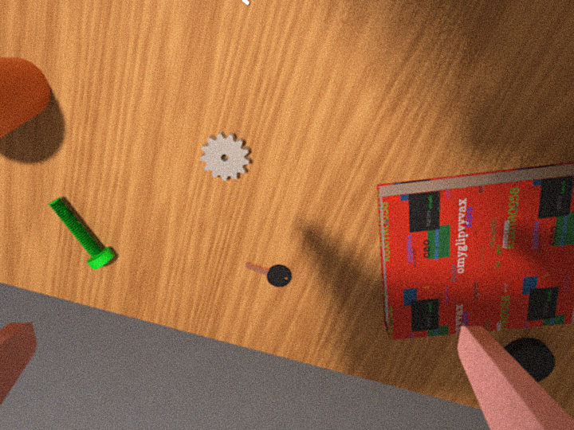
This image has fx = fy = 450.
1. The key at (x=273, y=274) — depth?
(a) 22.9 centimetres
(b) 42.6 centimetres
b
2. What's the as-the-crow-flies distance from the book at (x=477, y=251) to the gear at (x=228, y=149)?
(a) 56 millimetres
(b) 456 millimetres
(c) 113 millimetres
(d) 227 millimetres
d
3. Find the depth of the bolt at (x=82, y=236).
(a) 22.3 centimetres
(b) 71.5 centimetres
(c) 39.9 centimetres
c
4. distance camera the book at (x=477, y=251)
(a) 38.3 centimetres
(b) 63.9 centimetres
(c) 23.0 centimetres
a
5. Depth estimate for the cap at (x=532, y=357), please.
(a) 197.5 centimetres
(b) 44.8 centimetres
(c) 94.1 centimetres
b
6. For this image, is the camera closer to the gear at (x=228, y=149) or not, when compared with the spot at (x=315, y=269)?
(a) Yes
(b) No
a
